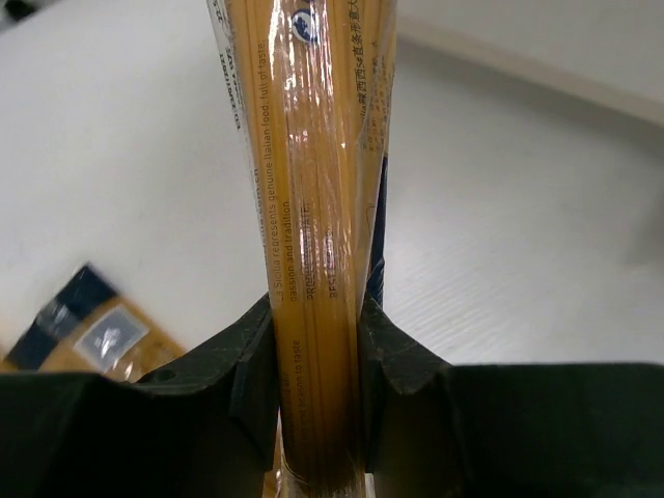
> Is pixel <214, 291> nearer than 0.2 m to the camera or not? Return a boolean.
false
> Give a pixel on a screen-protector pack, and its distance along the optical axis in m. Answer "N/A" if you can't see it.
N/A
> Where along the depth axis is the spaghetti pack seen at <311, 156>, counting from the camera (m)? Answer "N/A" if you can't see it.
0.105
